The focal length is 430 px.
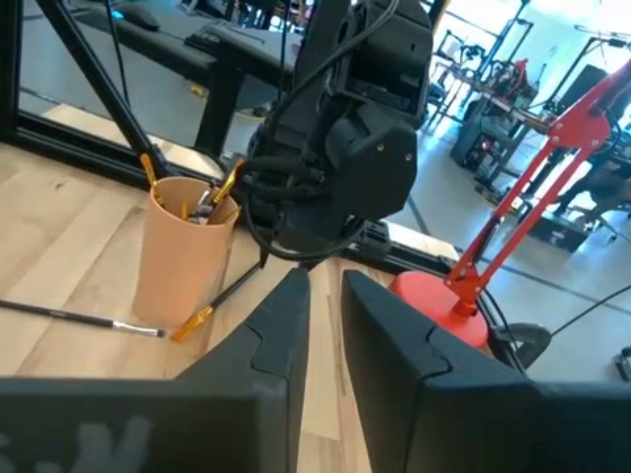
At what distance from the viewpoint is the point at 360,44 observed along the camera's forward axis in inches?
12.89

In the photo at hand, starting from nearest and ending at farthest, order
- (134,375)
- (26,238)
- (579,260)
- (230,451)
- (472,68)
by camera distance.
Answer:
(230,451) → (134,375) → (26,238) → (579,260) → (472,68)

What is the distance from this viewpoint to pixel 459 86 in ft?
16.578

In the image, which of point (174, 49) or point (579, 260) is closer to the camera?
point (174, 49)

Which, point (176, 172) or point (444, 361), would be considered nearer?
point (444, 361)

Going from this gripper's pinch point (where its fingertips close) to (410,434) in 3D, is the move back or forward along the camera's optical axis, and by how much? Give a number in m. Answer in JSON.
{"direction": "back", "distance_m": 0.047}

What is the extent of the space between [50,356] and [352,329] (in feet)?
1.090

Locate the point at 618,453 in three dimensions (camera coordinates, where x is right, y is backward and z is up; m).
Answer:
(0.026, -0.038, -0.019)

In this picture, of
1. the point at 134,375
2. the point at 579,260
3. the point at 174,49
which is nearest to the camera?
the point at 134,375

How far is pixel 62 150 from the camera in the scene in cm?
54.4

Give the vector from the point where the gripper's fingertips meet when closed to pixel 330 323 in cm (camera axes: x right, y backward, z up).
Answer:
(1.3, -40.0, -8.5)

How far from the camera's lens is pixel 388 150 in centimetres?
29.8

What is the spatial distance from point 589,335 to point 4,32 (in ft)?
10.674

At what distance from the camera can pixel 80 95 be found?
101.98 inches

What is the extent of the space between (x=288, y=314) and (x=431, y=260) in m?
0.672

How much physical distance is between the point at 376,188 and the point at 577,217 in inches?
188.11

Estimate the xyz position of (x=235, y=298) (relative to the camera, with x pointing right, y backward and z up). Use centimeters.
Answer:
(-9.0, -47.6, -7.0)

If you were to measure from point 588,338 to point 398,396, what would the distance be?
10.604 feet

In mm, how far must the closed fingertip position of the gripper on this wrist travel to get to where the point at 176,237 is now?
256

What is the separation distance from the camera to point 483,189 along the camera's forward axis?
458.0cm

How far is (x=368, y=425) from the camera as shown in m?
0.083

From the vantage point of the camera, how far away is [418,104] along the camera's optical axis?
34.9 centimetres

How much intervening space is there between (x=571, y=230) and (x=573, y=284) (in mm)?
879

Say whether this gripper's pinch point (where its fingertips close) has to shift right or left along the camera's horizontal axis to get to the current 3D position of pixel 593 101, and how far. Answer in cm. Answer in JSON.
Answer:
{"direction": "right", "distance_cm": 28.4}

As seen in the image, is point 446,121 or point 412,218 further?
point 446,121

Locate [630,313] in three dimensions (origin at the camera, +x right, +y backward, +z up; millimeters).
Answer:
(2408, -3369, -590)

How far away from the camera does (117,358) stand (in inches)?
13.93
